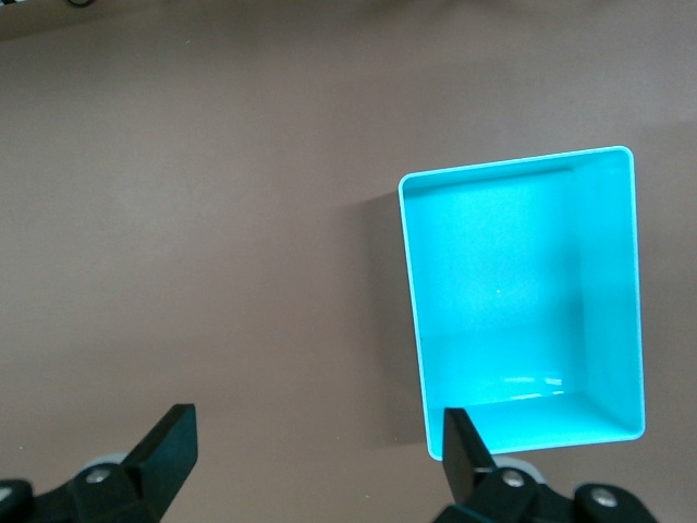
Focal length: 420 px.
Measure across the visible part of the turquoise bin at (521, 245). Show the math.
Actual span ≈ 25.3 cm
Edge pixels: (414, 316), (639, 291)
Apparent span = sqrt((639 - 414)^2 + (316 - 291)^2) = 226 px
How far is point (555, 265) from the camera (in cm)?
54.5
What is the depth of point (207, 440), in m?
0.589
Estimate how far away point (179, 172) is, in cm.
54.6
